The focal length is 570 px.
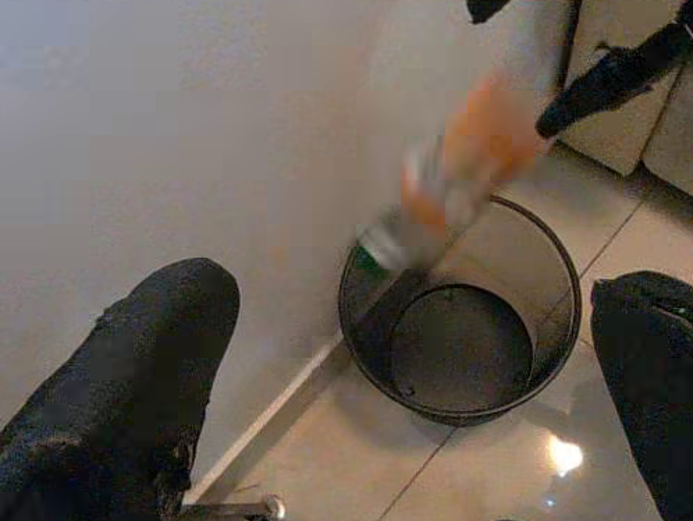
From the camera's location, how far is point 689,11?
21.6cm

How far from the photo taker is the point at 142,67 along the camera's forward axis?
301mm

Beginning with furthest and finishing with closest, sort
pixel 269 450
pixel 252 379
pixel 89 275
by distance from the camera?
1. pixel 269 450
2. pixel 252 379
3. pixel 89 275

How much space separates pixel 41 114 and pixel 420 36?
1.040 ft

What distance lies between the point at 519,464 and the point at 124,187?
2.040ft

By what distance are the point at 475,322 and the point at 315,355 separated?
23.4cm

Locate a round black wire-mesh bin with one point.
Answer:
(462, 332)

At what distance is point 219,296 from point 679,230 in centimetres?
88.6

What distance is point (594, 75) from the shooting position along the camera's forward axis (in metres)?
0.259

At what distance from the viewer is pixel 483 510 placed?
730 millimetres

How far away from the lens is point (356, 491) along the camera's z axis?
30.07 inches

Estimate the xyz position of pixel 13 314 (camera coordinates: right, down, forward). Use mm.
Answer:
(-191, 31, 331)

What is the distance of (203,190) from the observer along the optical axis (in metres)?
0.393

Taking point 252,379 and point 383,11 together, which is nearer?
point 383,11

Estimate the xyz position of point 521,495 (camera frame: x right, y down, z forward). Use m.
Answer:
(0.223, 0.300, 0.729)

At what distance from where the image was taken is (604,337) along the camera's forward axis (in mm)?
95

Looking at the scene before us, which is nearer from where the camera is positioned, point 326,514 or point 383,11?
point 383,11

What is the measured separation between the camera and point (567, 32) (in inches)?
28.63
